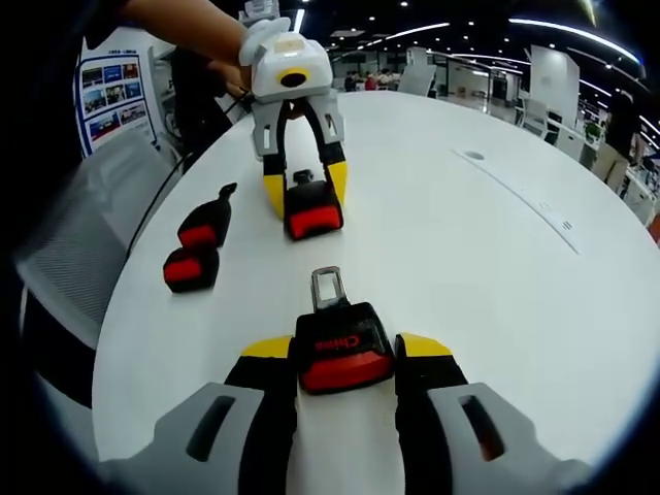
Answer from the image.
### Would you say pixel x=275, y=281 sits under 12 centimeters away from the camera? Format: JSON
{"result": false}

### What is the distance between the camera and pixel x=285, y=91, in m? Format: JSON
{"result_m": 0.162}

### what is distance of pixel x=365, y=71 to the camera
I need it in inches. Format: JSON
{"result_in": 195.0}

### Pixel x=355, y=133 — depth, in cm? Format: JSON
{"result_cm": 45.4}

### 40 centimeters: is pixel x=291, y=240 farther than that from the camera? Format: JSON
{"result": false}

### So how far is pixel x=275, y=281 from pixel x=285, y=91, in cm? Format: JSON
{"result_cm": 17.1}

